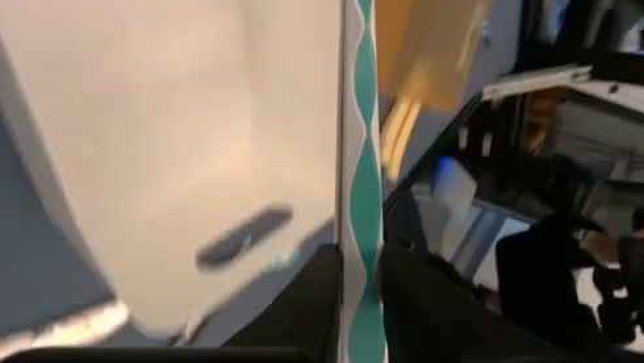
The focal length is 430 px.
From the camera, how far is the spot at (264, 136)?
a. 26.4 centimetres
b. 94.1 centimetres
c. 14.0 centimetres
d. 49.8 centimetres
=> a. 26.4 centimetres
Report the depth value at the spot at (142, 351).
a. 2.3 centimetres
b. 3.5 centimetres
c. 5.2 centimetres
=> b. 3.5 centimetres
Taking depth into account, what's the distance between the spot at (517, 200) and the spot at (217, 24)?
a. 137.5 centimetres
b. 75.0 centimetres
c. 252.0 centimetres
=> b. 75.0 centimetres
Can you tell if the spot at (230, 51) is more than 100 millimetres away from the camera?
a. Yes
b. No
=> a. Yes
